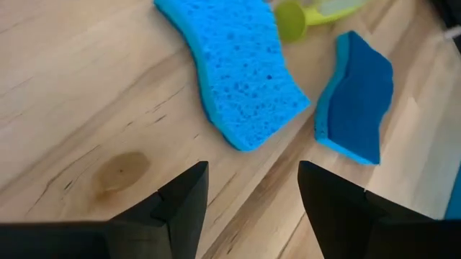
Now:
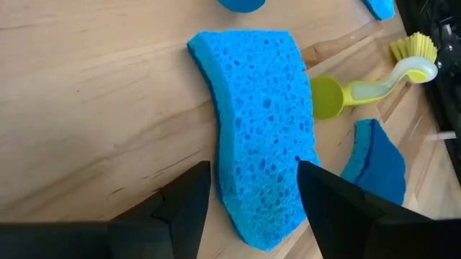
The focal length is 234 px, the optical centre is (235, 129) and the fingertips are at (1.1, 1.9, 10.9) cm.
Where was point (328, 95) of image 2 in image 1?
[292, 17]
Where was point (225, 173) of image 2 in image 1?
[207, 97]
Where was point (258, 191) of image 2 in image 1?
[236, 106]
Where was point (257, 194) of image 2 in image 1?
[235, 108]
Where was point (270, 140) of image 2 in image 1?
[240, 65]
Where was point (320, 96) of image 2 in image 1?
[284, 20]
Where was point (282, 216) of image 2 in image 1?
[262, 124]
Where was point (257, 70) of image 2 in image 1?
[216, 9]
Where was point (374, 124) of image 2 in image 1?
[352, 35]
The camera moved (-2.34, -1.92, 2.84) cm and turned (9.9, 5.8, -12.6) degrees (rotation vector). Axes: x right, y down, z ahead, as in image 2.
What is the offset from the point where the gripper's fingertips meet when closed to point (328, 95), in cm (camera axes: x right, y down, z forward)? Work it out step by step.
Same point in image 1: (292, 17)
Lens distortion: small
Without the rotation = (292, 17) rotated by (-9.9, -5.8, 12.6) degrees = (282, 76)
Parallax in x = 282 - 328 = -46 px
Pixels from centre = 282 - 235 = 47 px
Depth = (focal length * move right - pixels from centre * move ahead) / parallax = (234 * (-2.34) - 47 * 2.84) / (-46) = (-547.56 - 133.48) / (-46) = -681.04 / (-46) = 14.8 cm
Right of the camera = (x - centre x) * depth / focal length = (328 - 235) * 14.8 / 234 = 5.9 cm
Down from the camera = (y - centre y) * depth / focal length = (95 - 129) * 14.8 / 234 = -2.2 cm
Offset = (right, down, depth) - fingertips = (5.9, -2.2, 14.8) - (1.1, 1.9, 10.9) = (4.8, -4.1, 3.9) cm
If I closed now, would that point be between the fingertips? no
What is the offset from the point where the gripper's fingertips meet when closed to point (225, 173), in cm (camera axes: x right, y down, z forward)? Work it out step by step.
Same point in image 1: (207, 97)
Lens distortion: small
Without the rotation = (207, 97) rotated by (-9.9, -5.8, 12.6) degrees = (186, 129)
Parallax in y = 129 - 173 = -44 px
Pixels from centre = 129 - 129 = 0 px
Depth = (focal length * move down - pixels from centre * move ahead) / parallax = (234 * (-1.92) - 0 * 2.84) / (-44) = (-449.28 - 0) / (-44) = -449.28 / (-44) = 10.2 cm
Right of the camera = (x - centre x) * depth / focal length = (225 - 235) * 10.2 / 234 = -0.4 cm
Down from the camera = (y - centre y) * depth / focal length = (173 - 129) * 10.2 / 234 = 1.9 cm
Offset = (right, down, depth) - fingertips = (-0.4, 1.9, 10.2) - (1.1, 1.9, 10.9) = (-1.5, 0.0, -0.7) cm
If I closed now, would that point be between the fingertips? yes
